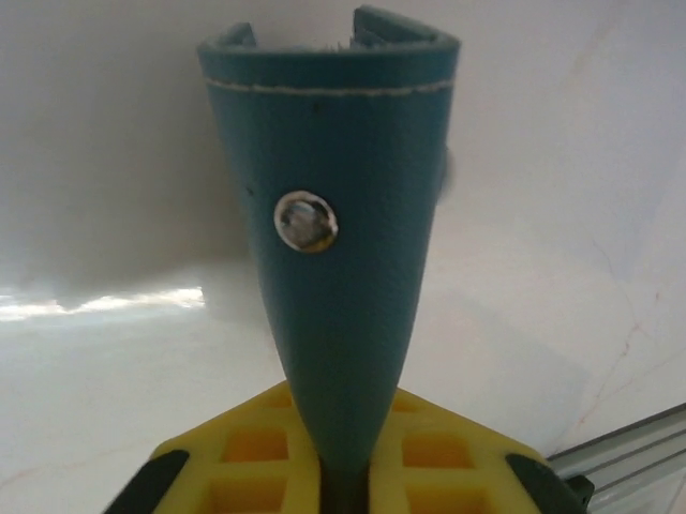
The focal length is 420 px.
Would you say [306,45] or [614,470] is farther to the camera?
[614,470]

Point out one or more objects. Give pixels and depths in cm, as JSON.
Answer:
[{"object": "card holder", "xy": [338, 161], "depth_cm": 4.4}]

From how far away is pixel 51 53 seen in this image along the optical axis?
90 mm

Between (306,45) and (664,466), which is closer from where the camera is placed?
(306,45)

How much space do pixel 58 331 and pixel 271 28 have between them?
98 mm

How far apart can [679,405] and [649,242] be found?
0.203 metres

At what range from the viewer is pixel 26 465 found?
11.9 centimetres

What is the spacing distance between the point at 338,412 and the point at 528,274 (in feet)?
0.522

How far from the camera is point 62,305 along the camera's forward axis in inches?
4.29

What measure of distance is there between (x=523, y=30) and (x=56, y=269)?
0.530 feet

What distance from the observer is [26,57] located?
3.50 inches

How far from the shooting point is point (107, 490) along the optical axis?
0.134 m

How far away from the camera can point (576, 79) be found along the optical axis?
0.532 ft

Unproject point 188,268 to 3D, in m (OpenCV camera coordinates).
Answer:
(-0.044, 0.003, 0.120)

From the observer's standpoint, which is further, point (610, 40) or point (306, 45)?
point (610, 40)

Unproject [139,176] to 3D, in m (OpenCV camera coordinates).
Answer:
(-0.051, -0.021, 0.107)

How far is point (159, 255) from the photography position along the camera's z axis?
11.6 centimetres

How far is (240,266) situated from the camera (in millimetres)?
128
